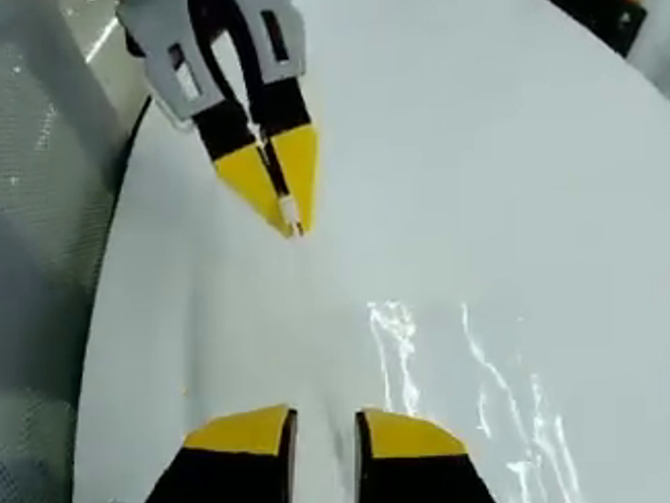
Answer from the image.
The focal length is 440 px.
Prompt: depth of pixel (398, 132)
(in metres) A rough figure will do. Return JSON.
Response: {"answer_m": 0.43}

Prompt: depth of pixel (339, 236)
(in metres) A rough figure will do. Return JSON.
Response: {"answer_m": 0.32}

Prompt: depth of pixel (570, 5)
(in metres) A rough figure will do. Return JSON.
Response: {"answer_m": 2.27}

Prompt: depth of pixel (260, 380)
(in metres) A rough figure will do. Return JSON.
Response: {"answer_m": 0.24}

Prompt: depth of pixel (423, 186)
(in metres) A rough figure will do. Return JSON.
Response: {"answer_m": 0.38}

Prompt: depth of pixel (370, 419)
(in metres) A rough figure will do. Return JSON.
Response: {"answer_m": 0.11}

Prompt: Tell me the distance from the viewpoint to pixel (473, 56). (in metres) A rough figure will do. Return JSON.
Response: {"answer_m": 0.63}

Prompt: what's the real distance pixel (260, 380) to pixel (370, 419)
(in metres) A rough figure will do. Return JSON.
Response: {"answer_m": 0.14}

